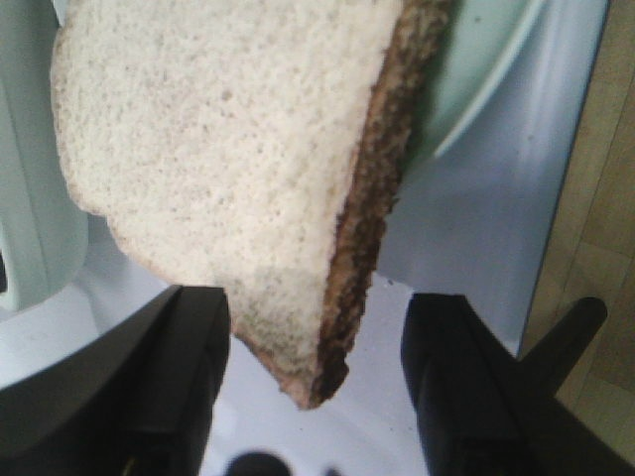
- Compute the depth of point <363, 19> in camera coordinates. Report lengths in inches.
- Its depth is about 3.7 inches.
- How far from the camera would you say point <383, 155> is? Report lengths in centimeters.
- Roughly 9.9 centimeters.
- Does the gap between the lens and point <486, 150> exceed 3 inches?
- Yes.
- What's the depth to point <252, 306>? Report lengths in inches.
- Roughly 4.9 inches.
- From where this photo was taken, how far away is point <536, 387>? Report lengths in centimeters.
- Roughly 8.1 centimeters.
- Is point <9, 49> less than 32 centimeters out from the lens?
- Yes.
